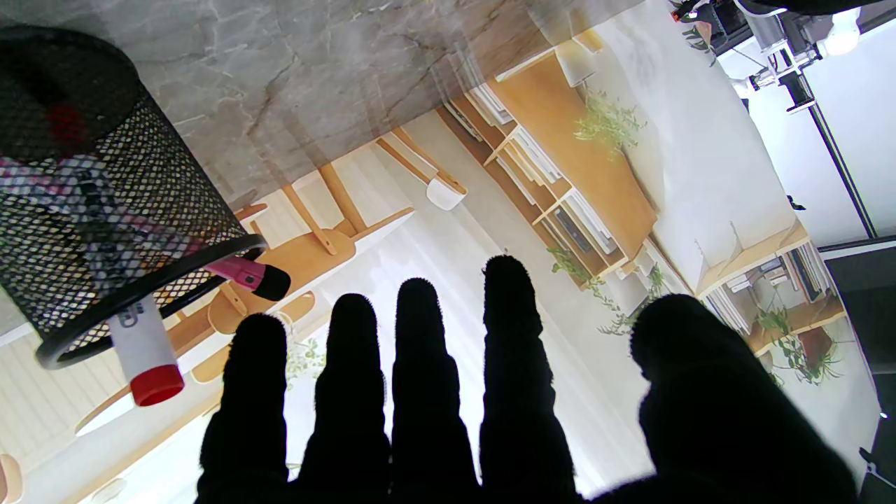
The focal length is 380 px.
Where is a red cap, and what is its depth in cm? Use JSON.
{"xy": [157, 386], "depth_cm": 11.5}
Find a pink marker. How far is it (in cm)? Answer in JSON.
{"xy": [249, 274], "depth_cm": 18.3}
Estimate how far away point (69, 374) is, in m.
0.38
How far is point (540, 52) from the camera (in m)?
0.63
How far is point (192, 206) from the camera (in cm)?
15.3
